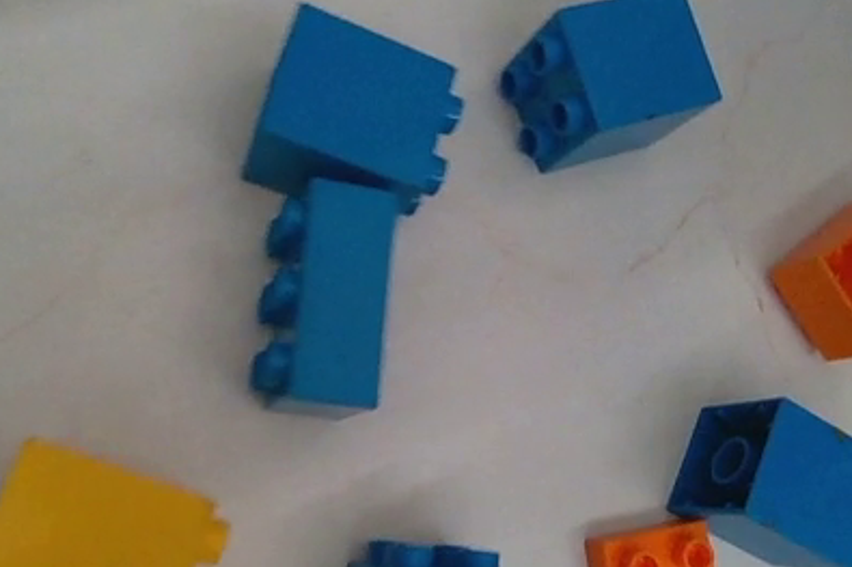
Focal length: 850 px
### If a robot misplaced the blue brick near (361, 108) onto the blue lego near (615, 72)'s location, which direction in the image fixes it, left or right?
left

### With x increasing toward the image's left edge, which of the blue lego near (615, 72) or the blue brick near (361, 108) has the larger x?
the blue brick

